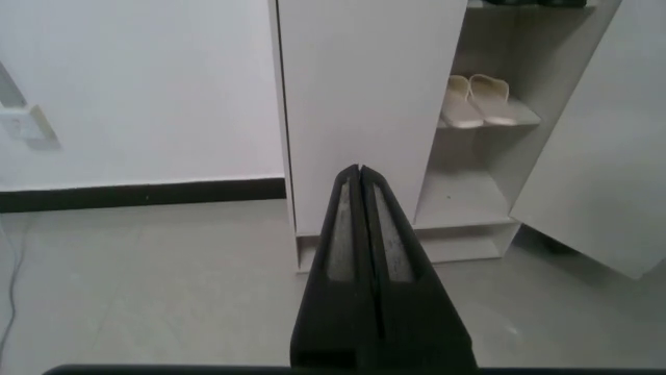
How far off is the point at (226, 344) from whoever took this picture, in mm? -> The point at (226, 344) sits about 593 mm away.
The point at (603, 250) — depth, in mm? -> 557 mm or so.
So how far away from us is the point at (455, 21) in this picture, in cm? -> Maybe 38.6 cm.
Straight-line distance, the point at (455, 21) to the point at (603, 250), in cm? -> My estimate is 45.9 cm.
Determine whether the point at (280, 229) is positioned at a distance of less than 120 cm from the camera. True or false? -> True.
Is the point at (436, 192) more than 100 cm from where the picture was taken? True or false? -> False.
